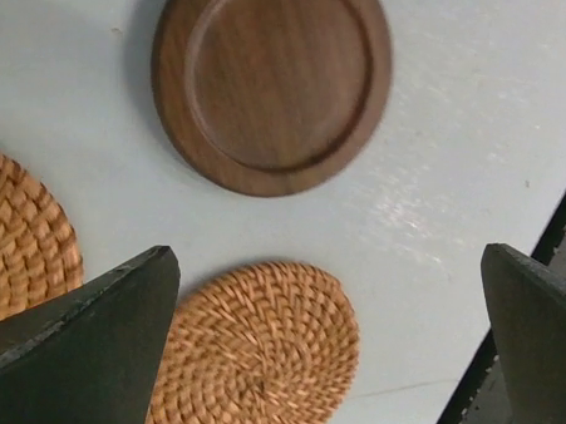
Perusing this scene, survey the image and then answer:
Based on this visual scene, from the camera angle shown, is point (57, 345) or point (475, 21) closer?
point (57, 345)

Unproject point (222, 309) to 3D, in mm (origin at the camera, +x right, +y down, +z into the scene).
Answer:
(-22, 37, 209)

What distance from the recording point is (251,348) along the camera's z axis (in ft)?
0.723

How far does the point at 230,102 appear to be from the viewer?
0.596 feet

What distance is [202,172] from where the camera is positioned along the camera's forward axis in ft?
0.613

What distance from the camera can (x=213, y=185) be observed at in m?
0.196

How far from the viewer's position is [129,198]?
7.29 inches

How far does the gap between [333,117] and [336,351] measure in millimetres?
106

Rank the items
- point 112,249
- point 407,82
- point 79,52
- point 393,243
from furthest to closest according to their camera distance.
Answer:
point 393,243 → point 407,82 → point 112,249 → point 79,52

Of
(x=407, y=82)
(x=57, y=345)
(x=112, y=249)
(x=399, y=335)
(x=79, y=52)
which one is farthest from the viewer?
(x=399, y=335)

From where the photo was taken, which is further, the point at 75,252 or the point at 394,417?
the point at 394,417

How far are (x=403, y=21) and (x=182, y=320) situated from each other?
0.463 feet

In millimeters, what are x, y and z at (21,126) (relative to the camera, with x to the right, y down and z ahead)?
(-76, -25, 164)

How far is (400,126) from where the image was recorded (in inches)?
8.72

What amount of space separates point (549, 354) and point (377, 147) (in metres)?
0.132

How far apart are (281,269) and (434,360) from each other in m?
0.118

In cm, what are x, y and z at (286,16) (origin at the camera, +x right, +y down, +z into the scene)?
(0.1, -6.5, 17.9)

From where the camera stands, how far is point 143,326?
129mm

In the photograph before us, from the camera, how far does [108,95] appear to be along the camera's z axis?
17.1cm

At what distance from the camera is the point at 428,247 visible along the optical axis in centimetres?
25.2

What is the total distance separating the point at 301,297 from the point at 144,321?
102 mm

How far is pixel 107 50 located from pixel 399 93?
11.2 cm

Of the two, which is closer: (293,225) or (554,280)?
(554,280)
